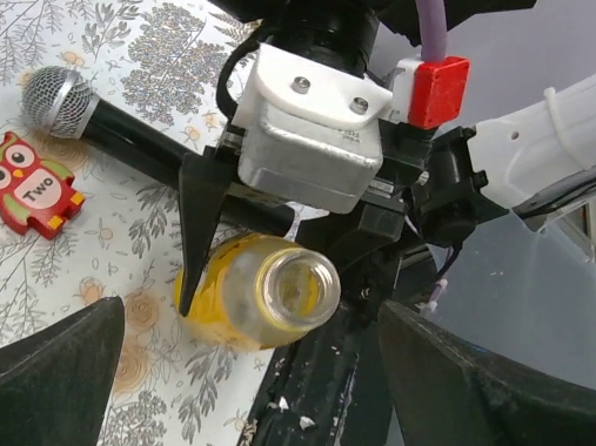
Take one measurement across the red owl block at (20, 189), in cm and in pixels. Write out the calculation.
Actual size ≈ 4.9 cm
Edges: (0, 213), (45, 160)
Size in the image = √((45 − 0)² + (213 − 160)²) = 70 px
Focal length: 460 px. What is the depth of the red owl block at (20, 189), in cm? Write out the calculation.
Depth = focal length × actual size ÷ size in the image = 460 × 4.9 ÷ 70 = 32.2 cm
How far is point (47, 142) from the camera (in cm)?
34.8
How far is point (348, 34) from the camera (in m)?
0.22
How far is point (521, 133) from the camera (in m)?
0.35
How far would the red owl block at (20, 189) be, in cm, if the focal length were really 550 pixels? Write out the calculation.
Depth = focal length × actual size ÷ size in the image = 550 × 4.9 ÷ 70 = 38.5 cm
